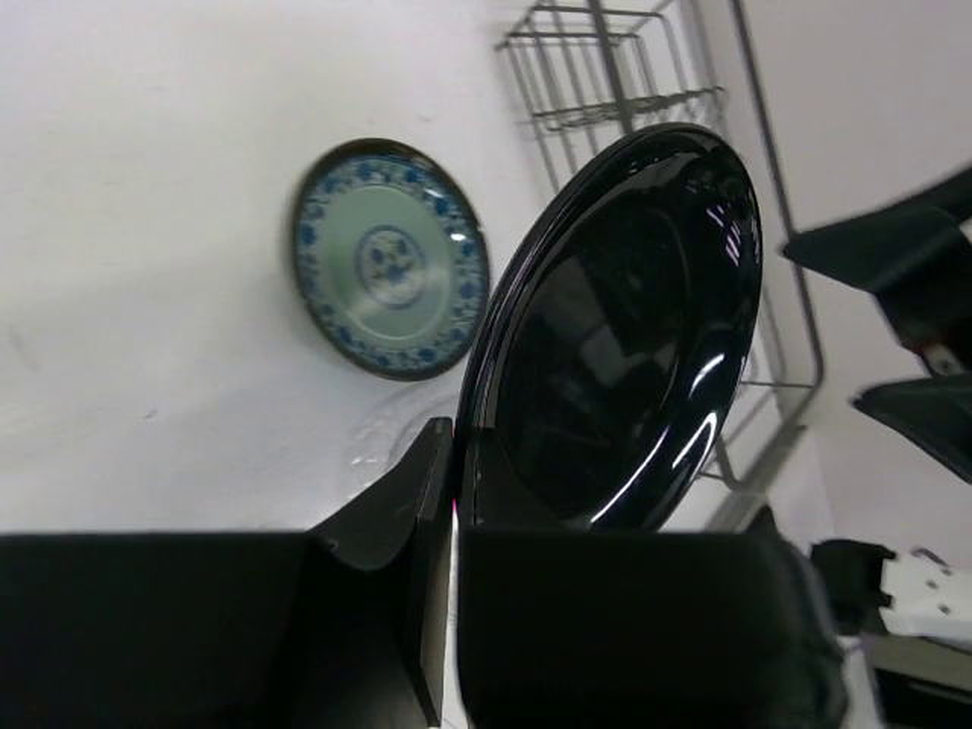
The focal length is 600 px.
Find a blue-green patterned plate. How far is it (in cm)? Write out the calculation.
Pixel: (386, 242)
Edges: (391, 142), (391, 377)
Apparent span = 377 - 142 = 235 px
Physical span ≈ 14.9 cm
Distance = focal length × physical span / apparent span = 600 × 14.9 / 235 = 38.0 cm
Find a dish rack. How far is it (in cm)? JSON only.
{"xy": [646, 52], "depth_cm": 63.9}
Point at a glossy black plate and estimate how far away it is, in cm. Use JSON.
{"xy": [609, 353], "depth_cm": 20.1}
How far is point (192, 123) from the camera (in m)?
0.305
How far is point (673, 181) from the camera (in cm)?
18.5
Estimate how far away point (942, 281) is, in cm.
29.1
